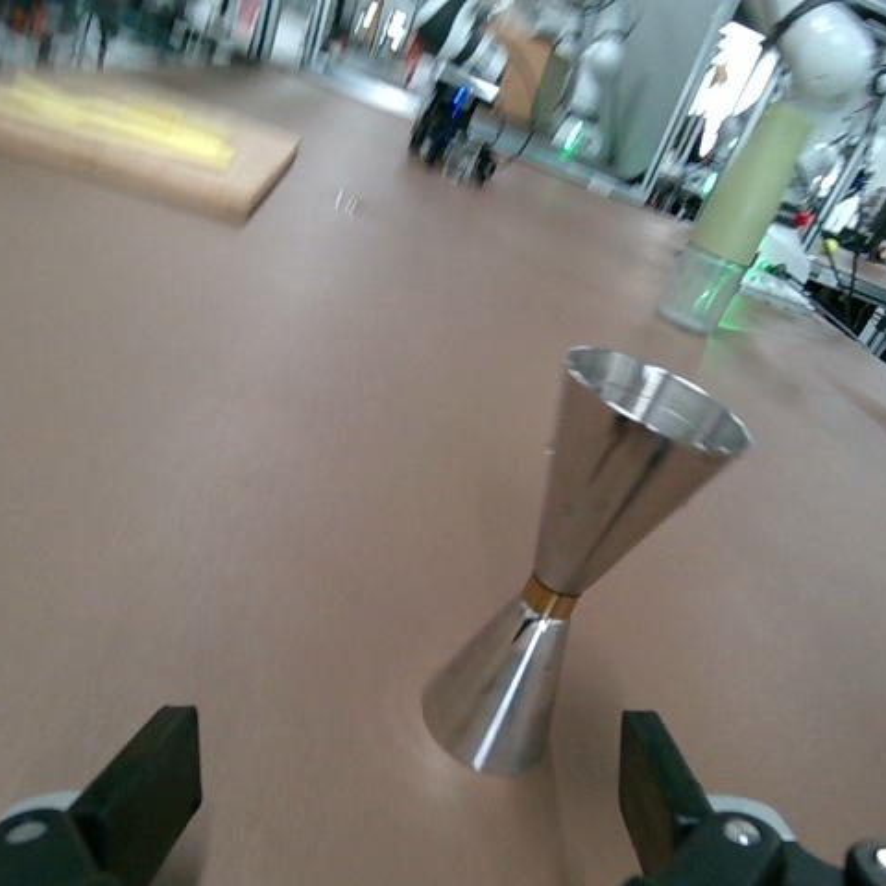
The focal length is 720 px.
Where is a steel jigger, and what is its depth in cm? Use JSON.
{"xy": [591, 536], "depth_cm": 17.2}
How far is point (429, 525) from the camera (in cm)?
29.6
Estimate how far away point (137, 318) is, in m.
0.362
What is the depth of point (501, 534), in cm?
30.9
